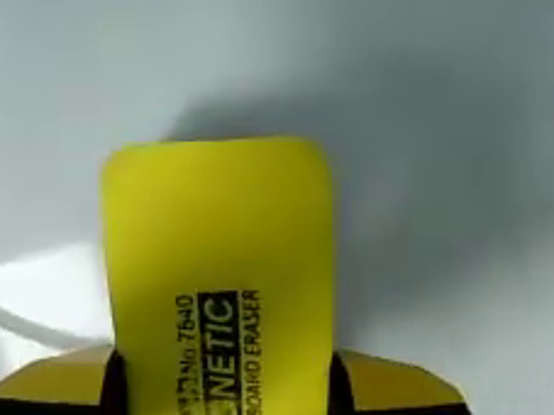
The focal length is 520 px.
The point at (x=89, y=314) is 0 millimeters above the table.
